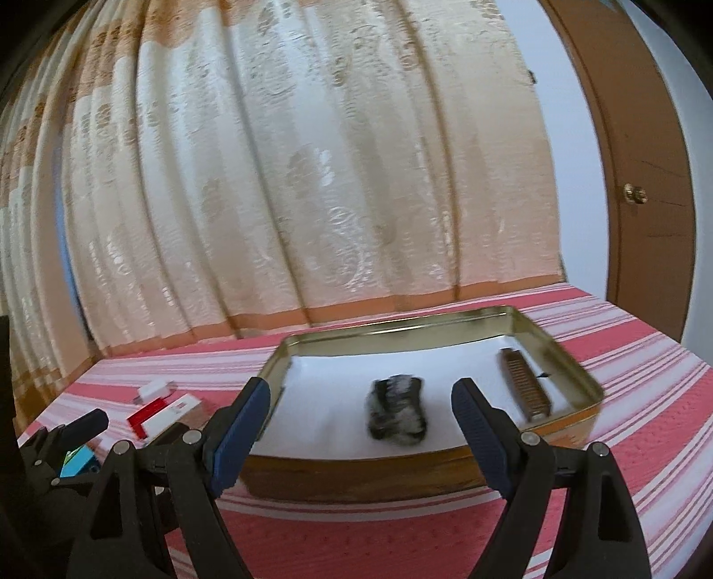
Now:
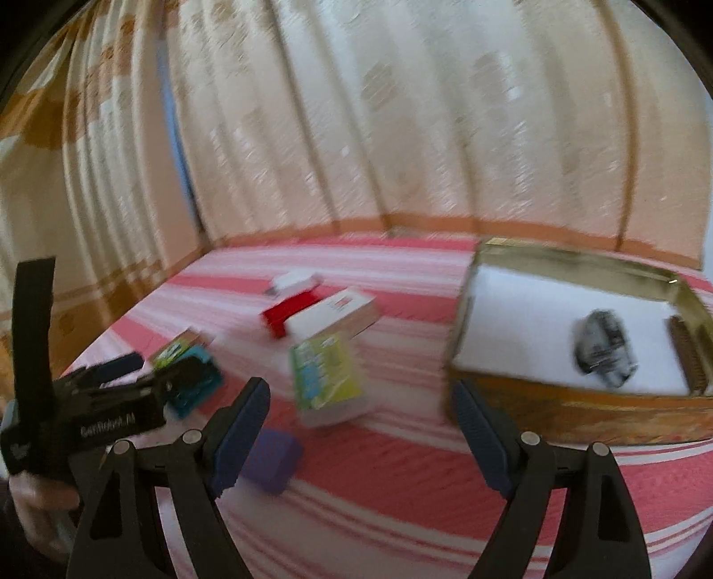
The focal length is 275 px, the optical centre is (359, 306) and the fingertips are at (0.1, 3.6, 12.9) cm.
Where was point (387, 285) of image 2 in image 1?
[225, 385]
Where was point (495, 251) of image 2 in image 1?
[293, 344]
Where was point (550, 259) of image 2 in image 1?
[362, 336]
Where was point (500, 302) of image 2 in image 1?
[310, 387]
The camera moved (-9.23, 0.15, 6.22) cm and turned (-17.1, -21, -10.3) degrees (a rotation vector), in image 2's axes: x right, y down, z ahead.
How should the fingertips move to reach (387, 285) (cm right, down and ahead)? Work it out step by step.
Match in image 1: (225, 385)
Lens distortion: too large to triangulate
Estimated depth: about 32.7 cm
Right of the camera = (x - centre x) * depth / focal length = (387 - 359) * 32.7 / 275 = 3.3 cm
Down from the camera = (y - centre y) * depth / focal length = (285 - 306) * 32.7 / 275 = -2.5 cm
From the fingertips = (right, down, depth) - fingertips = (3.3, -2.5, 32.7) - (0.1, 3.6, 12.9) = (3.2, -6.1, 19.8) cm
If I closed now, would that point be between the fingertips? no
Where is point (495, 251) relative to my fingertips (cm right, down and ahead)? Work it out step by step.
Match in image 1: (293, 344)
Lens distortion: too large to triangulate
Estimated depth: about 27.2 cm
Right of the camera: about 15.0 cm
Down from the camera: about -6.1 cm
From the fingertips = (right, down, depth) - fingertips = (15.0, -6.1, 27.2) - (0.1, 3.6, 12.9) = (14.9, -9.7, 14.3) cm
If I closed now, would that point be between the fingertips? no
